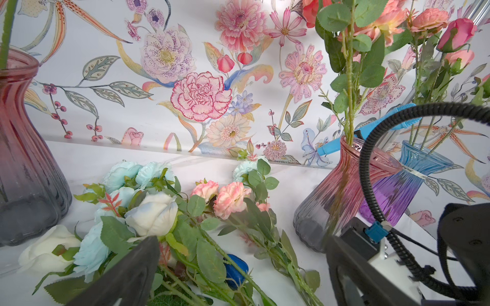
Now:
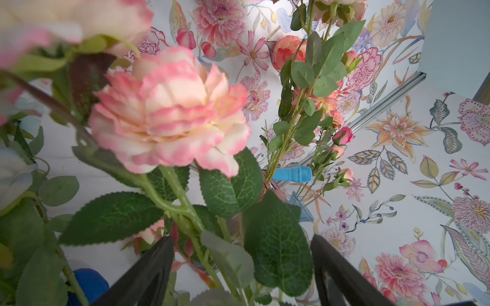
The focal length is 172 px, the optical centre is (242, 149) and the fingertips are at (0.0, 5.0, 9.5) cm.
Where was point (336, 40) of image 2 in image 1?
out of view
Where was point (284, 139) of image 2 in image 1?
[348, 93]
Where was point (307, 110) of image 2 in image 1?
[361, 47]
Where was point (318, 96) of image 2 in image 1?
[367, 23]
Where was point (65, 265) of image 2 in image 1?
[216, 248]
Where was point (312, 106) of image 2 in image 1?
[365, 40]
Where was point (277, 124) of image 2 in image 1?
[334, 81]
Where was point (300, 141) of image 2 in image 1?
[369, 84]
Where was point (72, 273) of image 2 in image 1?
[225, 254]
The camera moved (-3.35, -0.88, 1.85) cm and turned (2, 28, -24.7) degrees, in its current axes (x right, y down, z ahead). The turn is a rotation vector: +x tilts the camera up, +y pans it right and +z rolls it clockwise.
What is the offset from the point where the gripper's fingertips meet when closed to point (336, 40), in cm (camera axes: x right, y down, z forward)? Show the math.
Match in image 1: out of view, so can't triangulate
Depth: about 23.0 cm
Right of the camera: about 12.6 cm
Down from the camera: about -13.7 cm
From the fingertips = (right, down, depth) - fingertips = (12.6, -13.7, 23.0) - (0.0, 5.0, 9.5) = (12.6, -18.7, 13.5) cm
Would closing now pinch that exact spot? no
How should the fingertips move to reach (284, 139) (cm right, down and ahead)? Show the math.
Match in image 1: (348, 93)
Lens distortion: small
With the camera's turn undone = (348, 93) rotated by (-2, -28, 24.7) degrees = (264, 133)
Disparity in x = 264 - 284 = -20 px
Pixels from centre = 264 - 242 = 22 px
Depth = (focal length * move right - pixels from centre * move ahead) / disparity = (172 * (-3.35) - 22 * 1.85) / (-20) = (-576.2 - 40.7) / (-20) = -616.9 / (-20) = 30.8 cm
Right of the camera: about 7.5 cm
Down from the camera: about -1.6 cm
From the fingertips = (right, down, depth) - fingertips = (7.5, -1.6, 30.8) - (0.0, 5.0, 9.5) = (7.5, -6.6, 21.3) cm
Would closing now pinch that exact spot? no
